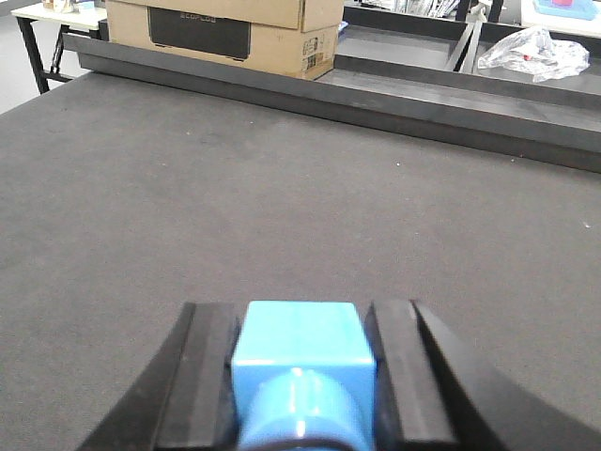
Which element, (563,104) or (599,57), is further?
(599,57)

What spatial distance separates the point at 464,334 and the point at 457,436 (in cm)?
50.0

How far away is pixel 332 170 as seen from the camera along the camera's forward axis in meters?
0.827

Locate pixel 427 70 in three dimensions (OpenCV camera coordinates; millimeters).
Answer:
(318, -346, 1159)

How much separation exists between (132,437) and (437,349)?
0.056 metres

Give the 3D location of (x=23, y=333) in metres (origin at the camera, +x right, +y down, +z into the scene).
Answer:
(-0.304, 0.136, 0.520)

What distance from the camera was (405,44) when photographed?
1.752 m

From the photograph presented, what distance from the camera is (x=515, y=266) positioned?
0.643 m

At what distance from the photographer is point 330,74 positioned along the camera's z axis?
3.847 ft

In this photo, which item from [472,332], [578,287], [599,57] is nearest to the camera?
[472,332]

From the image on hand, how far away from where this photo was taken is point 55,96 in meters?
1.022

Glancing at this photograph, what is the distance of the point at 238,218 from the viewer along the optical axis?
0.705 m

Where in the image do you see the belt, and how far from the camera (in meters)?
[282,187], 0.777 meters

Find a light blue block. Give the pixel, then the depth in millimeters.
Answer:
(301, 344), 98 millimeters

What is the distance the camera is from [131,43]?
41.41 inches

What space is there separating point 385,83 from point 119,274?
2.702 feet

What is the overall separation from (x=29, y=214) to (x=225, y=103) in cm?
47.7

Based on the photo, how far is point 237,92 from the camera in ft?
3.389

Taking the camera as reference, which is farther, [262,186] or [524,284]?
[262,186]
